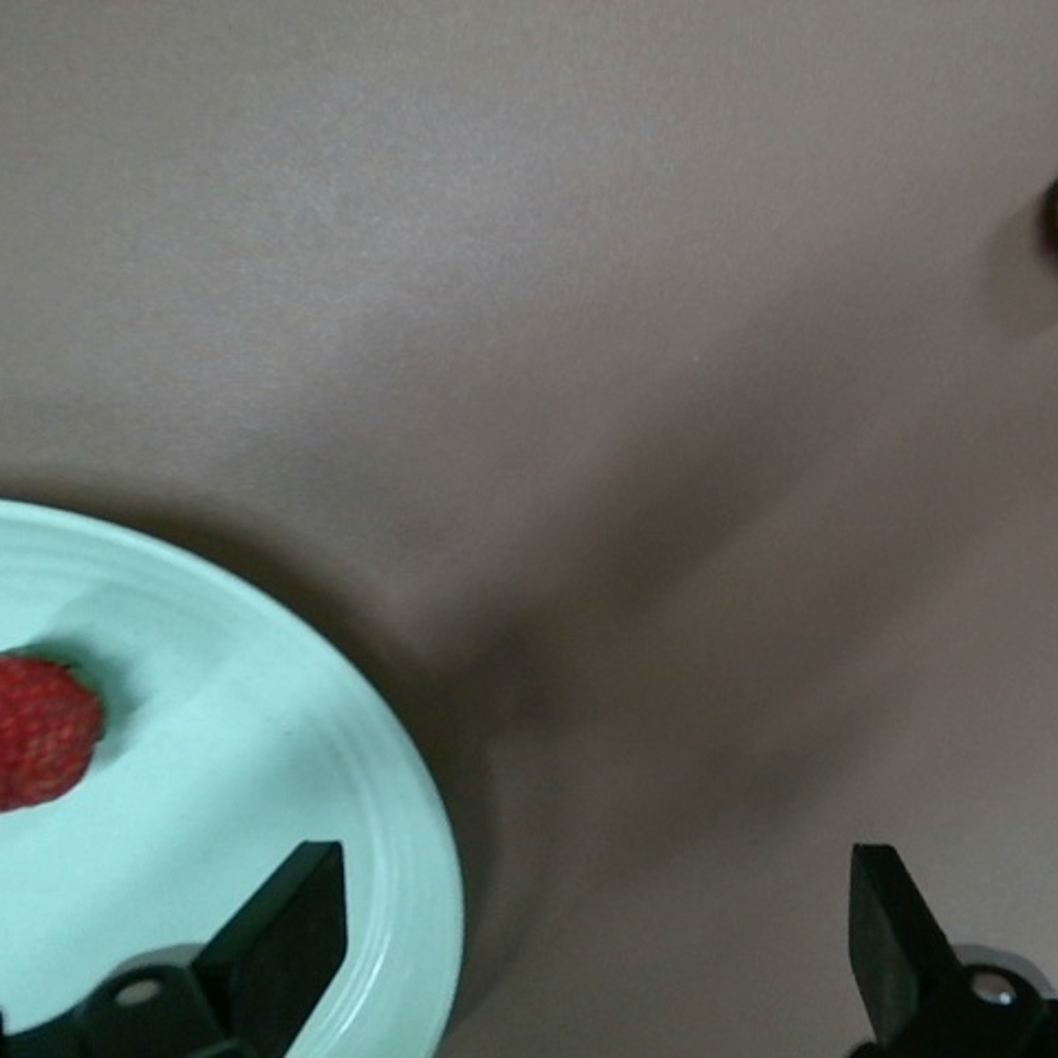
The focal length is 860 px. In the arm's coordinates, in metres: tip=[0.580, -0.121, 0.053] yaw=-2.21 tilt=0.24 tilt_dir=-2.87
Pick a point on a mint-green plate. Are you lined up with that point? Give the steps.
Mint-green plate: pixel (247, 743)
Where the gripper would land: (569, 724)
Gap right in the image ≈ -0.076 m
Gap up in the image ≈ 0.007 m, after correcting for the viewing angle (in raw pixels, the point is below the landing spot)
Image right, in the arm's axes = (cos(yaw), sin(yaw)) = (cos(-2.21), sin(-2.21)) = (-0.597, -0.803)
Image up, in the arm's axes = (-sin(yaw), cos(yaw)) = (0.803, -0.597)
Move = gap right × image right + gap up × image up = -0.076 × (-0.597, -0.803) + 0.007 × (0.803, -0.597) = (0.051, 0.057) m
New position = tip + move = (0.580, -0.121) + (0.051, 0.057) = (0.631, -0.064) m
Length of the move = √(0.051² + 0.057²) = 0.076 m
Lined up (within 0.02 m)? 0.076 ≥ 0.02, so no
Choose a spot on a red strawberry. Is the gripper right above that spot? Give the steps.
Red strawberry: pixel (23, 715)
Where the gripper would land: (569, 724)
Gap right in the image ≈ -0.112 m
Gap up in the image ≈ 0.028 m
Image right, in the arm's axes = (cos(yaw), sin(yaw)) = (cos(-2.21), sin(-2.21)) = (-0.597, -0.803)
Image up, in the arm's axes = (-sin(yaw), cos(yaw)) = (0.803, -0.597)
Move = gap right × image right + gap up × image up = -0.112 × (-0.597, -0.803) + 0.028 × (0.803, -0.597) = (0.089, 0.073) m
New position = tip + move = (0.580, -0.121) + (0.089, 0.073) = (0.669, -0.048) m
Length of the move = √(0.089² + 0.073²) = 0.115 m
Lined up (within 0.02 m)? 0.115 ≥ 0.02, so no
